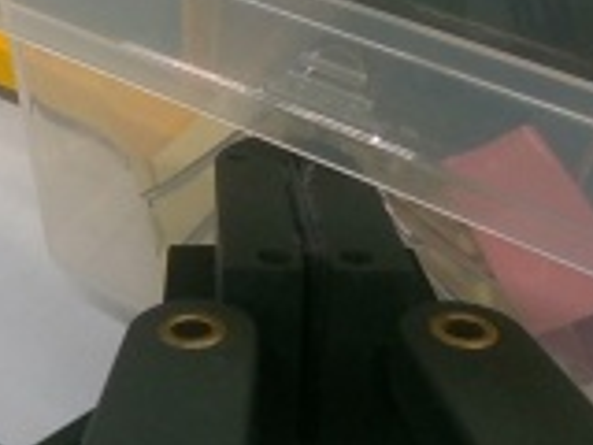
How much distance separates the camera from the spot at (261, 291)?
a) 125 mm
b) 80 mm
b) 80 mm
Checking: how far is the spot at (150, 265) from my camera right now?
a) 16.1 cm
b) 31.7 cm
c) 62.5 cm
a) 16.1 cm
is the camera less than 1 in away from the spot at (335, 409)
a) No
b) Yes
a) No
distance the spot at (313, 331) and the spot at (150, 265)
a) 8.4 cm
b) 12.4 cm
a) 8.4 cm
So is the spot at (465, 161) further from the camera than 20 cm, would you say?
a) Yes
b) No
b) No
